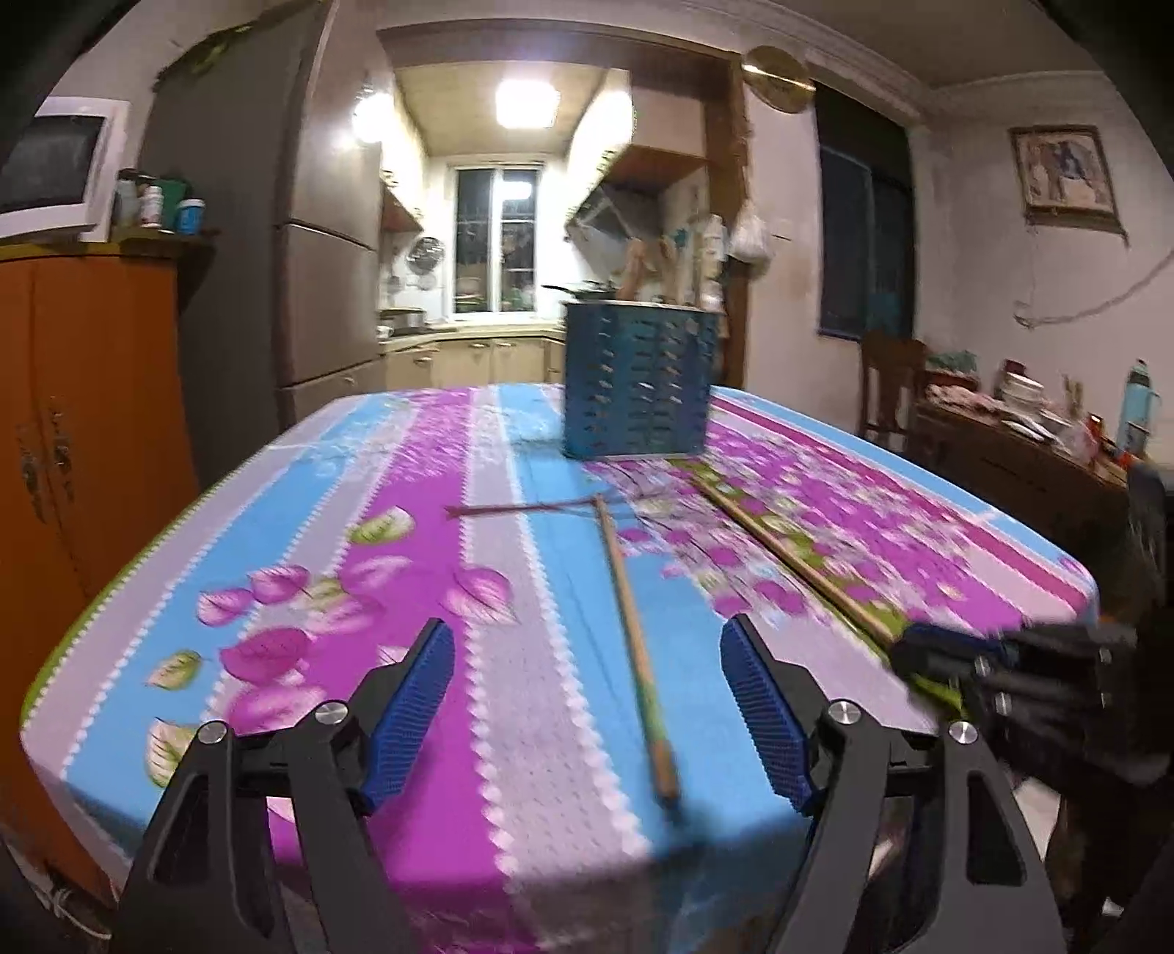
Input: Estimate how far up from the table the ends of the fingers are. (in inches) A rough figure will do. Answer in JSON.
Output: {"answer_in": 2}
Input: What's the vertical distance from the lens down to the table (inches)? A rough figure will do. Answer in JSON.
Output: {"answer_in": 5}
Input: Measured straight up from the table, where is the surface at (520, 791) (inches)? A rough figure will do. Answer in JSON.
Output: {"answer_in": 0}
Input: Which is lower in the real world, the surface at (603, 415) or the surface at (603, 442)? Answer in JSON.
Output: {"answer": "surface at (603, 442)"}
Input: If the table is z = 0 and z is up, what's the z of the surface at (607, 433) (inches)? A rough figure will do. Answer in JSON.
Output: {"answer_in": 1}
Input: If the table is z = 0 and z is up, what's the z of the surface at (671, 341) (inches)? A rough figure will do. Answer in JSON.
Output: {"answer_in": 4}
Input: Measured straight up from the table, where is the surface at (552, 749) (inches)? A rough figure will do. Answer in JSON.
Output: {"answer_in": 0}
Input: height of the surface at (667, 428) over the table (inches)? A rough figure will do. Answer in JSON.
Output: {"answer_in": 1}
